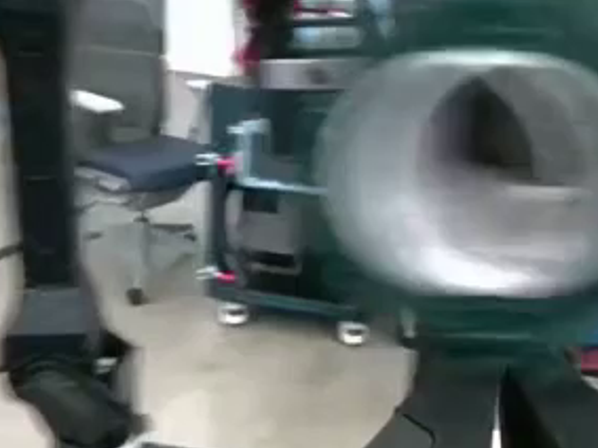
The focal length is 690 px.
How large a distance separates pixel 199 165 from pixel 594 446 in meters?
2.306

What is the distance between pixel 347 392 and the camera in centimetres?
213.0

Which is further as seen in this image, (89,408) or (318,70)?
(89,408)

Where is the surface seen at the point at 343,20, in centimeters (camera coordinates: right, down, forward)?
(1.5, -6.4, 21.9)

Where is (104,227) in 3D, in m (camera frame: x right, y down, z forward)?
(-0.821, 0.017, 3.186)

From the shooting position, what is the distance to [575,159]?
8.0cm

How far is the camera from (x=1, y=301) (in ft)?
8.728

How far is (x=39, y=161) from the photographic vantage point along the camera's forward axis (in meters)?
0.449

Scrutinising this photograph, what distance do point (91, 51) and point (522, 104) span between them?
2.885 m

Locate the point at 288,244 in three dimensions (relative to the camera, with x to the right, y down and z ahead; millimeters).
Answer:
(-25, 73, 2494)

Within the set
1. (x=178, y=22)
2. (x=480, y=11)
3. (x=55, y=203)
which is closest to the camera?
(x=480, y=11)

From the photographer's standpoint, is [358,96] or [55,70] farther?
[55,70]

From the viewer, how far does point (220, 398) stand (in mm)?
2092

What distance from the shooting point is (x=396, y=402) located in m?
2.071

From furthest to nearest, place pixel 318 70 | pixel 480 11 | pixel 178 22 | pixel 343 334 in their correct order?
pixel 178 22
pixel 343 334
pixel 318 70
pixel 480 11

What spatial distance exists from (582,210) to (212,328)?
2.452 meters

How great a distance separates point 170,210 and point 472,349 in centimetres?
319.3

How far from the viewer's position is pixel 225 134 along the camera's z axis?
7.563 ft

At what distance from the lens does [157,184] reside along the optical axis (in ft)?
8.770

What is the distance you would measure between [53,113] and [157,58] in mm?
2601

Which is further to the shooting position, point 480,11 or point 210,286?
point 210,286

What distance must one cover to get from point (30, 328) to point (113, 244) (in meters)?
2.654

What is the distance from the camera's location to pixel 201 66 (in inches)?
186.39
